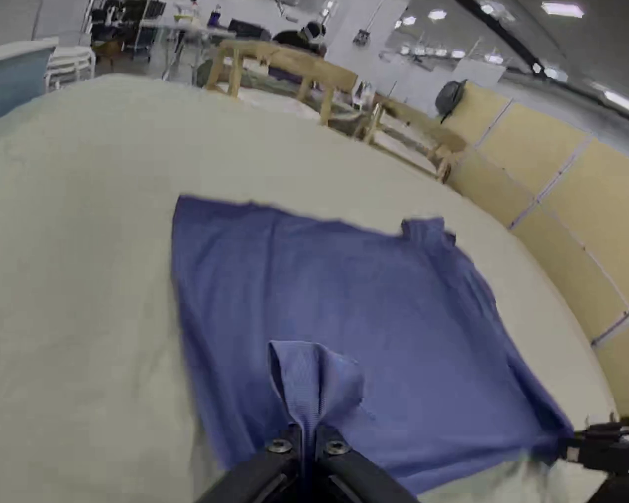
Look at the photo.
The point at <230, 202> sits 36.0 cm from the camera.
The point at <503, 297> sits 55.2 cm from the camera.
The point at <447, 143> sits 133.5 cm from the camera.
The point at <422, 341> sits 29.5 cm from the camera.
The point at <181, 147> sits 43.7 cm from the camera.
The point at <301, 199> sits 45.0 cm from the camera.
